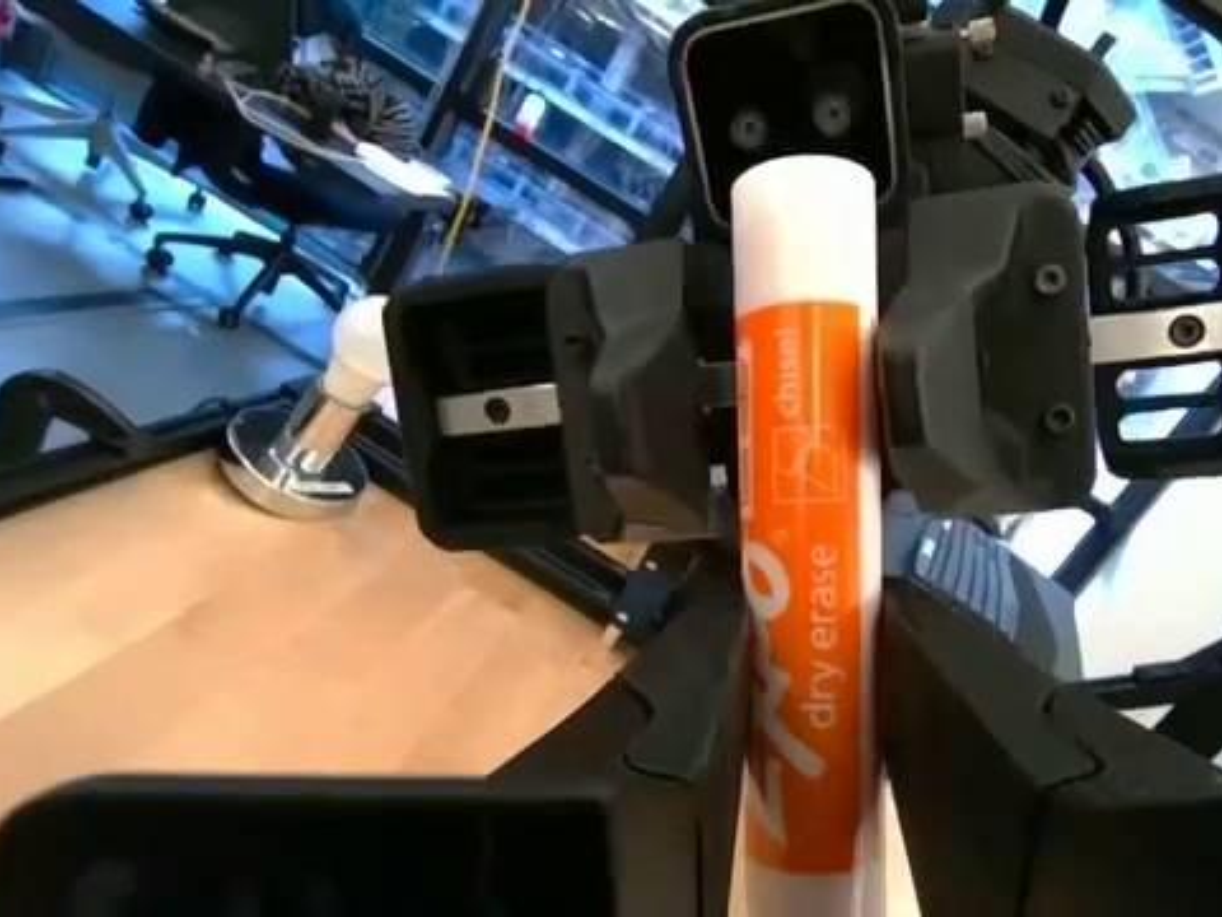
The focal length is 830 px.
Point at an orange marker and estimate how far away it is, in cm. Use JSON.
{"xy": [805, 194], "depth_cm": 9.7}
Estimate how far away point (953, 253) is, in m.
0.149
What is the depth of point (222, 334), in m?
2.692
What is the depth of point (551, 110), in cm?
326.3
